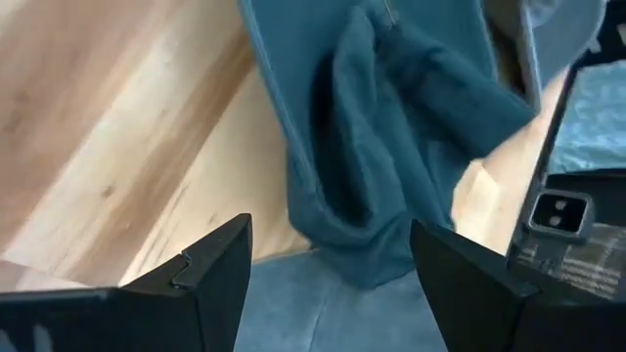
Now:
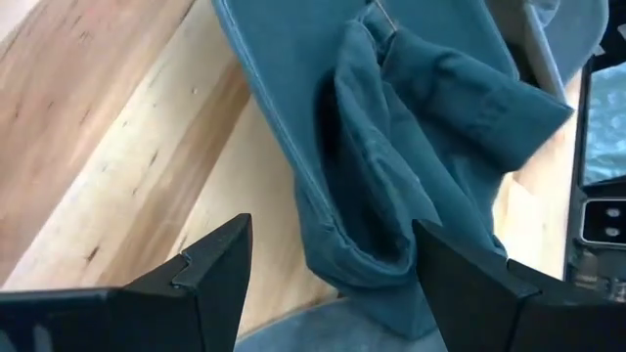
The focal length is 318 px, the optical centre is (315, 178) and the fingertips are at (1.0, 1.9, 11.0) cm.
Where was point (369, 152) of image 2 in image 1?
[353, 137]
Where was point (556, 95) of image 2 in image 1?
[533, 93]
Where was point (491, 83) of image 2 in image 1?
[470, 81]
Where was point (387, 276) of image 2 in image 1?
[352, 238]
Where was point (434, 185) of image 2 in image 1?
[405, 166]
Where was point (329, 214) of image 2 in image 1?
[313, 183]
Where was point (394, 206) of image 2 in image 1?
[367, 186]
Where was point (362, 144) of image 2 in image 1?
[349, 129]
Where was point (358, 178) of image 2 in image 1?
[341, 155]
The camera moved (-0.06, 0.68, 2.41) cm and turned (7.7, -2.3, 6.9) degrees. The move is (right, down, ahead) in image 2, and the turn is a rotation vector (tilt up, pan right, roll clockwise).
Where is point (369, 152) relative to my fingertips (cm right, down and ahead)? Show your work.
In image 1: (353, 137)
Lens distortion: small, but the parallax is too slight for a reliable depth
Depth ≈ 11.4 cm
Right of the camera = (x − centre x) × depth ÷ focal length = (369 − 315) × 11.4 ÷ 318 = 1.9 cm
Down from the camera = (y − centre y) × depth ÷ focal length = (152 − 178) × 11.4 ÷ 318 = -0.9 cm
Offset = (right, down, depth) − fingertips = (1.9, -0.9, 11.4) − (1.0, 1.9, 11.0) = (0.9, -2.8, 0.4) cm
If I closed now, would that point be between the fingertips? no
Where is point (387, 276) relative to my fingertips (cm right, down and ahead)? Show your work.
In image 1: (352, 238)
Lens distortion: small, but the parallax is too slight for a reliable depth
Depth ≈ 10.6 cm
Right of the camera = (x − centre x) × depth ÷ focal length = (387 − 315) × 10.6 ÷ 318 = 2.4 cm
Down from the camera = (y − centre y) × depth ÷ focal length = (276 − 178) × 10.6 ÷ 318 = 3.3 cm
Offset = (right, down, depth) − fingertips = (2.4, 3.3, 10.6) − (1.0, 1.9, 11.0) = (1.4, 1.4, -0.4) cm
If I closed now, would that point be between the fingertips? maybe
